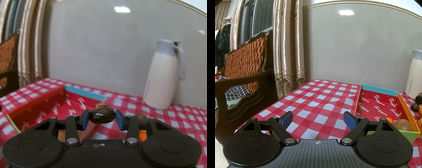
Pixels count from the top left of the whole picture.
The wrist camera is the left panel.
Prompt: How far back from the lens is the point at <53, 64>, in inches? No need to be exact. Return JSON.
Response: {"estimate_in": 25}

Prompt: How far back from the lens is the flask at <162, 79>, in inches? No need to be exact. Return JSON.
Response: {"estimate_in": 12}

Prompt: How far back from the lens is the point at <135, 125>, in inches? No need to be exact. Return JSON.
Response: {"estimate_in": 3}

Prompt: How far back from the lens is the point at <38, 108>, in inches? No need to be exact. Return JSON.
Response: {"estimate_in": 10}

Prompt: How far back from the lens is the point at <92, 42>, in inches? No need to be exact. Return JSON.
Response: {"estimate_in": 20}

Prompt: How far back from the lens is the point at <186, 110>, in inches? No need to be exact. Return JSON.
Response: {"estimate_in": 13}

